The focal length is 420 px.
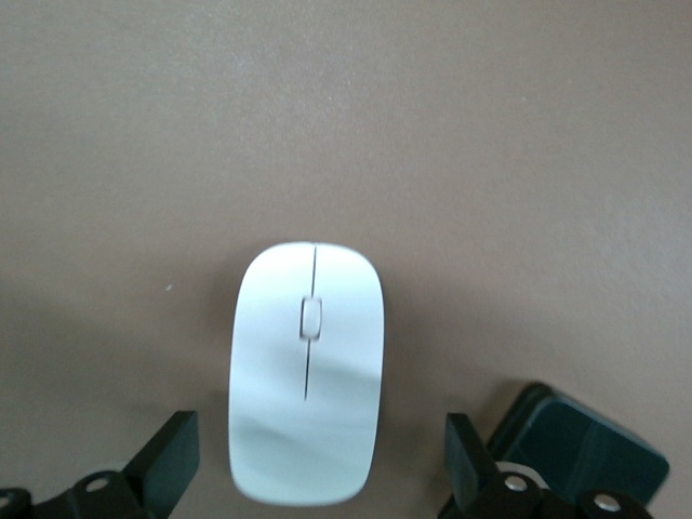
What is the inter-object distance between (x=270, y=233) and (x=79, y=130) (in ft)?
0.26

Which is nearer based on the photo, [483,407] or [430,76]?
[430,76]

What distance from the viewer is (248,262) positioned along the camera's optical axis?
17.1 cm

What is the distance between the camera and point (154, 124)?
15.6cm

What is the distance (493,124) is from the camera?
0.553ft

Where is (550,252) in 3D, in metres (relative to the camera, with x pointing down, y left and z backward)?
(-0.005, -0.087, -0.181)

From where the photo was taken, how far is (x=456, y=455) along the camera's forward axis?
0.425 ft

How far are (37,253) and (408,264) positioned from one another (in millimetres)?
147

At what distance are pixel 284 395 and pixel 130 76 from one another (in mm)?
133

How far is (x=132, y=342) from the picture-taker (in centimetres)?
17.1

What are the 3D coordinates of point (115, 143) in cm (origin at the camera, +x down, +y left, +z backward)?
(-4.5, 8.8, -15.6)

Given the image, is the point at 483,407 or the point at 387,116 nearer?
the point at 387,116

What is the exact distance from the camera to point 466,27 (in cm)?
16.1

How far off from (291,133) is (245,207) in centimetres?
3.4

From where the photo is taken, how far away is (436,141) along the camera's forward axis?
16.8cm

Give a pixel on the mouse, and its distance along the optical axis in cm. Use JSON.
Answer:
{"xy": [308, 384], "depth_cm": 16.4}

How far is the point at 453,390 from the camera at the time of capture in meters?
0.19
